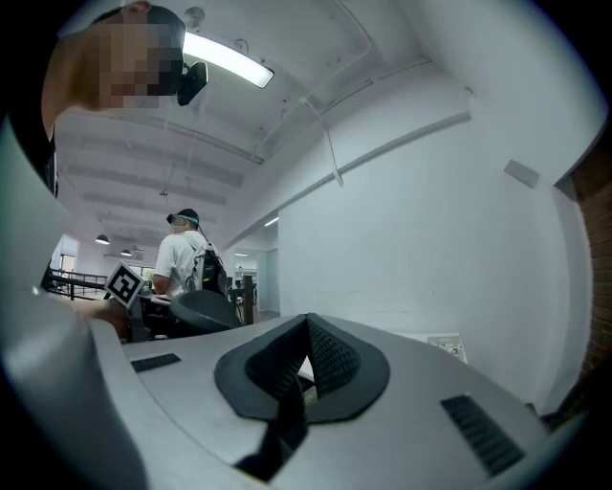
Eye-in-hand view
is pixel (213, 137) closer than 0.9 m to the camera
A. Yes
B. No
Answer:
B.
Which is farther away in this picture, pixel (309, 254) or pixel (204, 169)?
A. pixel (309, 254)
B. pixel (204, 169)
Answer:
B.
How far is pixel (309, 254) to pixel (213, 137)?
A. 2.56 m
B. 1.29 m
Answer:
A.
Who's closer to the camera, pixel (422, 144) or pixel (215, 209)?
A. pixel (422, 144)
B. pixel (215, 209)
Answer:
A.
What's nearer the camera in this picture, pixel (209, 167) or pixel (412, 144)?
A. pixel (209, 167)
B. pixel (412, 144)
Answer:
B.
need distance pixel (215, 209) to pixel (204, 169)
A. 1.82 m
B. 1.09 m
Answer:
A.
